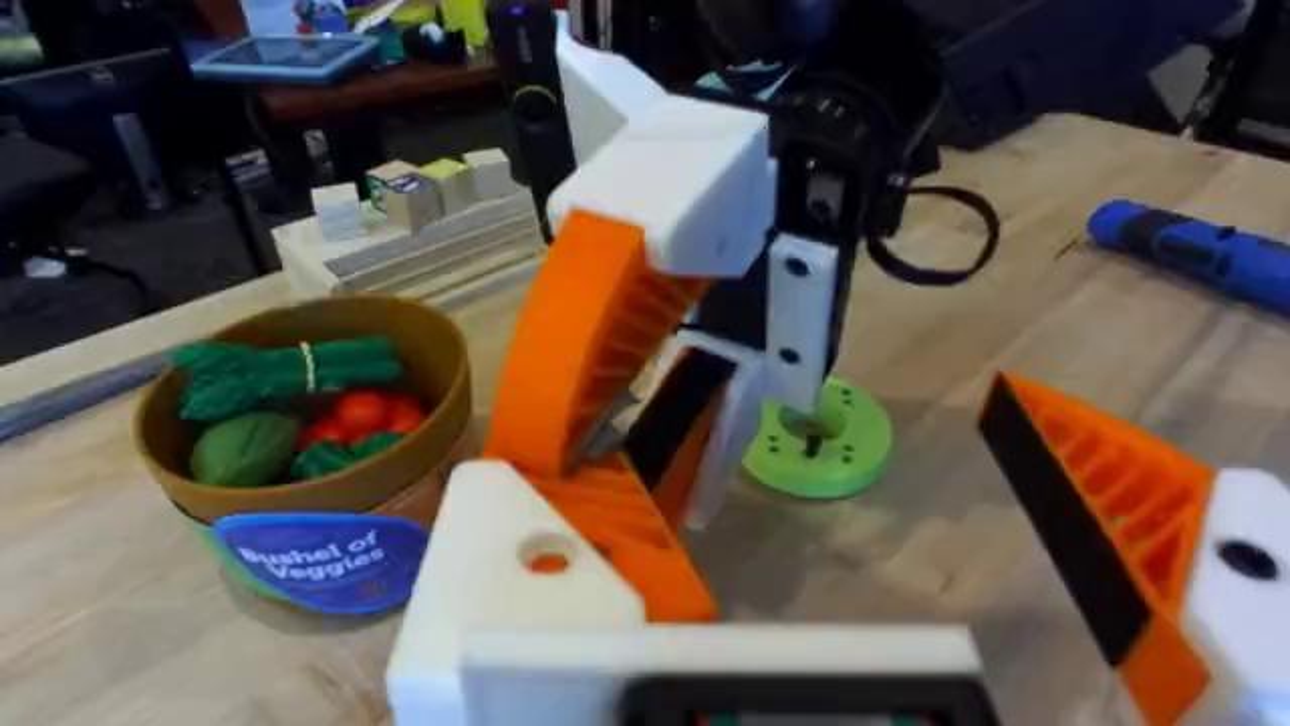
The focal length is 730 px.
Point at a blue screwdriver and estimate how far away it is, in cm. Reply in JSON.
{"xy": [1190, 249], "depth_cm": 54.1}
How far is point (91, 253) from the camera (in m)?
2.52
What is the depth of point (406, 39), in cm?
149.7
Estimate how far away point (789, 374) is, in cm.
24.4
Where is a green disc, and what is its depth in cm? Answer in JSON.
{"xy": [817, 432], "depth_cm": 40.8}
